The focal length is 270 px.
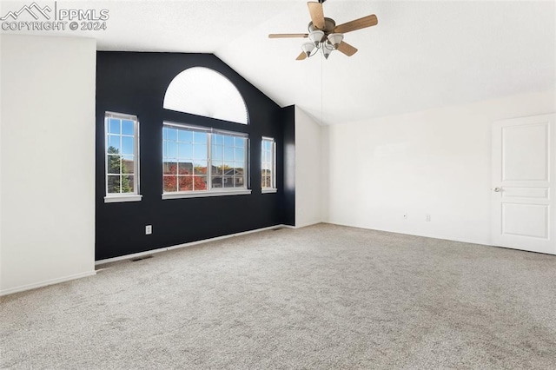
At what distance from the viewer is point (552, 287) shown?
2650mm

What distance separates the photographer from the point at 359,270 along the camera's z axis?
315cm

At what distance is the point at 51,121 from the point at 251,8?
8.25 feet

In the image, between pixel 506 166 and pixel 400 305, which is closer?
pixel 400 305

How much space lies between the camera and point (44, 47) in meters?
2.72

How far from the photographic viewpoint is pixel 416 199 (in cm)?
504

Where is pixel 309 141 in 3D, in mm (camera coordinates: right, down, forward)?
(715, -989, 6102)

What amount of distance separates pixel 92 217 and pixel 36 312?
3.51ft

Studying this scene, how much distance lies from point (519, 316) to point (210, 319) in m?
2.38

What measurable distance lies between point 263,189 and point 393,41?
3362 millimetres

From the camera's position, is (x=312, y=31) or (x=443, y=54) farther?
(x=443, y=54)

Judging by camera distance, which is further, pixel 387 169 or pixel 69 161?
pixel 387 169

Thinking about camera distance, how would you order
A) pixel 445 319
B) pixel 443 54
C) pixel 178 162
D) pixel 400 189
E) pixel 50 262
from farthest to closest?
pixel 400 189
pixel 178 162
pixel 443 54
pixel 50 262
pixel 445 319

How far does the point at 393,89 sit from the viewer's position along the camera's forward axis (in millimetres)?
4512

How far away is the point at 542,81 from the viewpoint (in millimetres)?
3664

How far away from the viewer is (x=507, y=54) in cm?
335

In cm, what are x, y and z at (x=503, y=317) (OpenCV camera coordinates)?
(173, 102, 208)

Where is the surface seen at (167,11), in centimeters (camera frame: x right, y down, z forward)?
(-119, -187, 292)

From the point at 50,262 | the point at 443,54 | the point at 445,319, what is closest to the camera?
the point at 445,319

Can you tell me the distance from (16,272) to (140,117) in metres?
2.22

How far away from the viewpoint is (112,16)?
2.75m

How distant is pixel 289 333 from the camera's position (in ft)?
6.20

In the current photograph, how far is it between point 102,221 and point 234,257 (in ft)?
5.64
